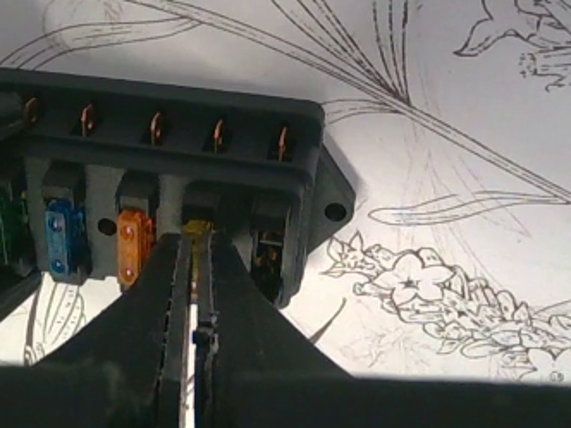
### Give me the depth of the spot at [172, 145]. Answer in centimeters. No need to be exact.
16 cm.

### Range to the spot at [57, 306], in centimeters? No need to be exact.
21 cm.

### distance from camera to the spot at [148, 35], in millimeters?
158 mm.

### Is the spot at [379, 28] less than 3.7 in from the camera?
No.

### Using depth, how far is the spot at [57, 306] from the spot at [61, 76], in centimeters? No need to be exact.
8 cm.

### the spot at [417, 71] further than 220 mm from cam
No.

